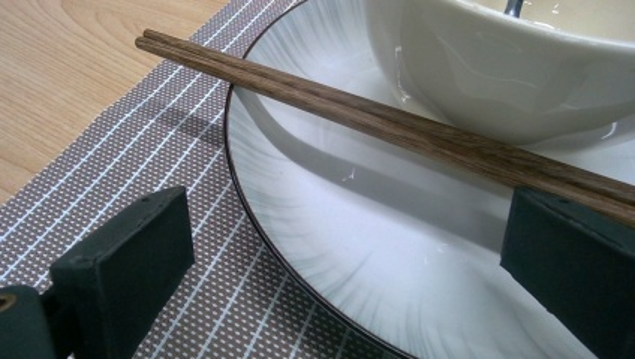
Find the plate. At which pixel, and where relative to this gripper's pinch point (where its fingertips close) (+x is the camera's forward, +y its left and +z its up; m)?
[360, 262], offset (-0.010, -0.005, -0.020)

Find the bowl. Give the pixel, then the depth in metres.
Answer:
[508, 68], 0.072 metres

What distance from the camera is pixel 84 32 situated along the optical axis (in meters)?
0.191

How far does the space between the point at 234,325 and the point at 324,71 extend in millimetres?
113

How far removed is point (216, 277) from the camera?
0.112 metres

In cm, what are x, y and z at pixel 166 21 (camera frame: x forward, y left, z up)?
(19.6, 9.1, 9.6)

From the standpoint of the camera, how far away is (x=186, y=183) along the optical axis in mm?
133

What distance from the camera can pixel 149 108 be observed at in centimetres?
15.6

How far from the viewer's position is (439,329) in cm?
8.6

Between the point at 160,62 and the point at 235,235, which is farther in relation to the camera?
the point at 160,62

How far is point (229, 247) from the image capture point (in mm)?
117

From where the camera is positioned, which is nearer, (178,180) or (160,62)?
(178,180)

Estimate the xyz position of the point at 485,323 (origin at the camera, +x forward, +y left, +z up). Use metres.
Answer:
(0.092, -0.048, -0.041)

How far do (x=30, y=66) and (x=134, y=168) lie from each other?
102 mm

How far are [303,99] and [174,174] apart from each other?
6.6cm

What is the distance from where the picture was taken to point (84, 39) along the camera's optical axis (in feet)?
0.613

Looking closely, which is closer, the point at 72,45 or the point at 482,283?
the point at 482,283

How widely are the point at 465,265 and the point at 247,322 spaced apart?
0.072 meters

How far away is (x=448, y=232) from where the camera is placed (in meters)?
0.112
